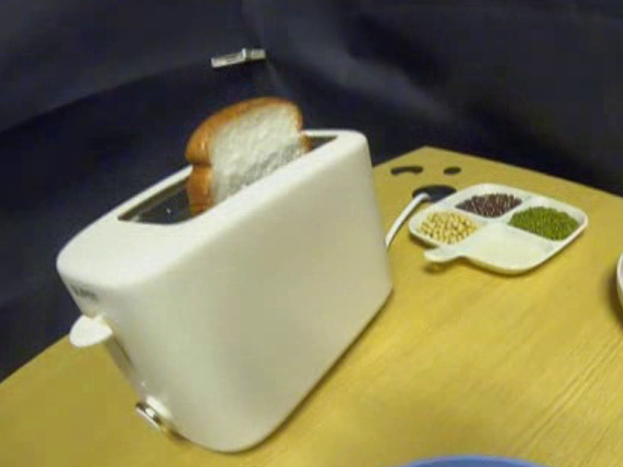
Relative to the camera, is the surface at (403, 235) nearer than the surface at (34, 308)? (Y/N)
Y
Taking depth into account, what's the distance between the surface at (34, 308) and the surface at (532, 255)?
31.1 inches
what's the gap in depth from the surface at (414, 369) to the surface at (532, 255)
3.3 inches
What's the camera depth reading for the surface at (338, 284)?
13.3 inches
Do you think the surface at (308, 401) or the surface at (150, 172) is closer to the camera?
the surface at (308, 401)
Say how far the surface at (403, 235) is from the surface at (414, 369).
8.5 inches
